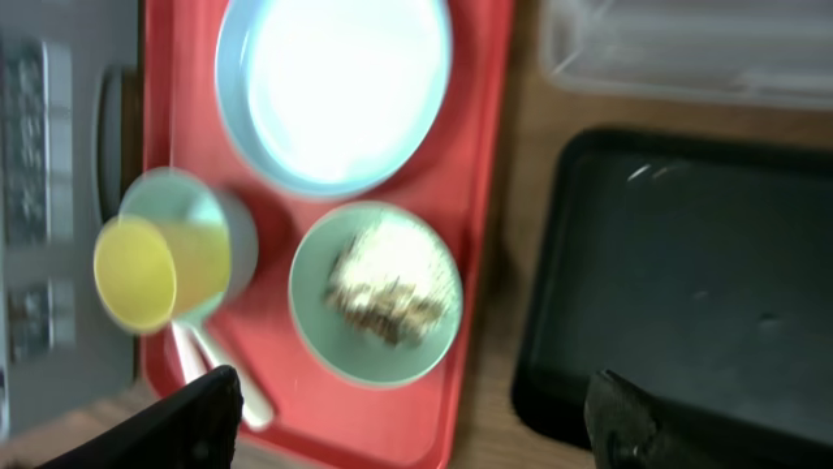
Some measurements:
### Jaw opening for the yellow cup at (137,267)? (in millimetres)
Maybe 91mm.

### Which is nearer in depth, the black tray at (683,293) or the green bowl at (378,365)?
The black tray, by the look of it.

